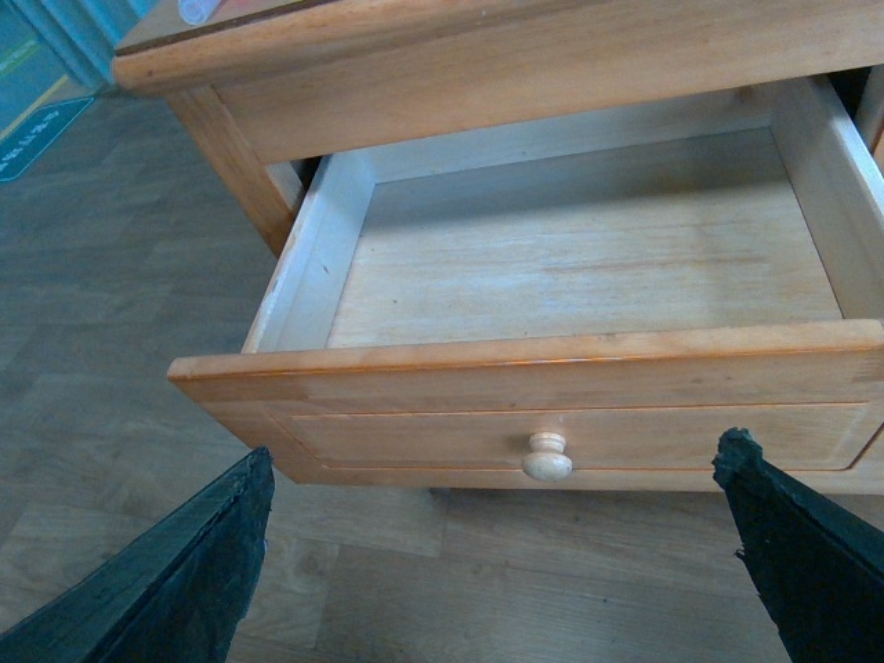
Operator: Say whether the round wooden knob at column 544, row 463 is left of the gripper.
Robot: no
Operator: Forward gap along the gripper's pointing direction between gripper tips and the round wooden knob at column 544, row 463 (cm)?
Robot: 12 centimetres.
